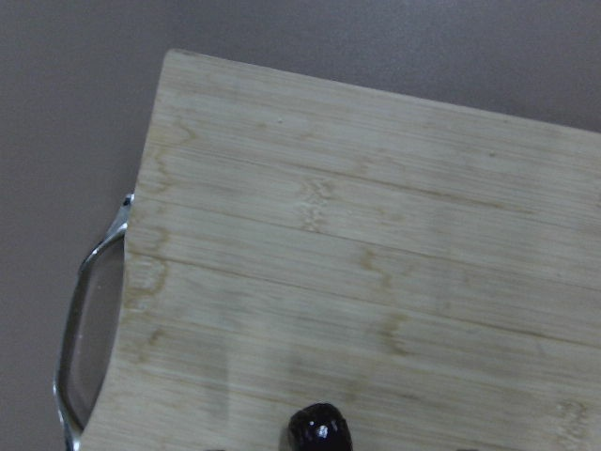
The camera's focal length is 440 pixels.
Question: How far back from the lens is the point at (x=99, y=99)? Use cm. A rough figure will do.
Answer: Around 19cm.

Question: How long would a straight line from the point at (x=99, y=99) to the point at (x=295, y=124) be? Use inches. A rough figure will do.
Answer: About 4in, straight-line.

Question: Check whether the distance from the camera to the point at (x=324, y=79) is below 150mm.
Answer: No.

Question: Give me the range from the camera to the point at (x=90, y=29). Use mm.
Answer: Approximately 197mm.

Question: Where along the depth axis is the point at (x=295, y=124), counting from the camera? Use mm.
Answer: Depth: 180mm.

